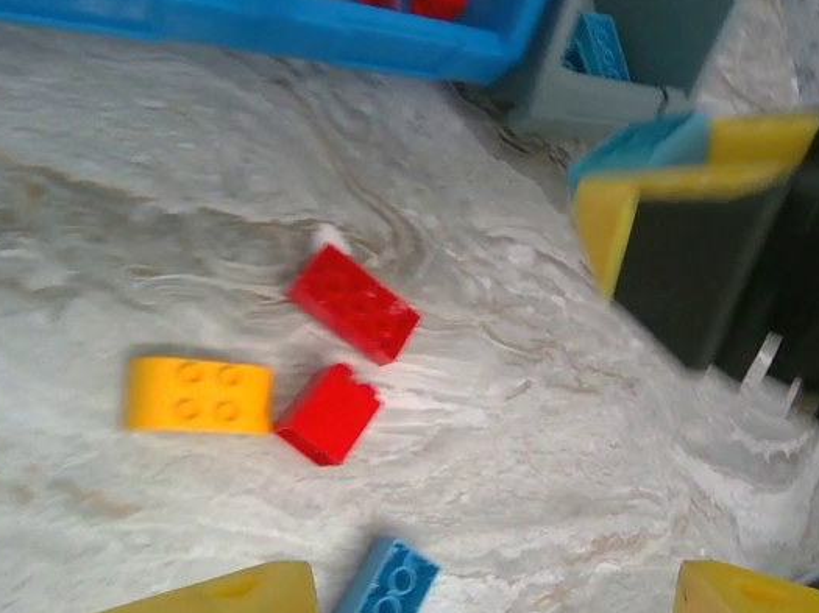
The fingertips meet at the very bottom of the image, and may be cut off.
Sighting down the gripper, is the small red block @ <334, 289> within 4 cm of that line?
Answer:
no
left or right for the yellow brick @ <172, 393>
Answer:
left
Give the fingertip-relative position of the blue bin @ <325, 27>, gripper frame. [cm]
Answer:
8.3 cm left, 9.2 cm up, 26.7 cm forward
Tell me the along-axis distance from the gripper's tips to the small red block @ <334, 289>. [cm]
Answer:
22.7 cm
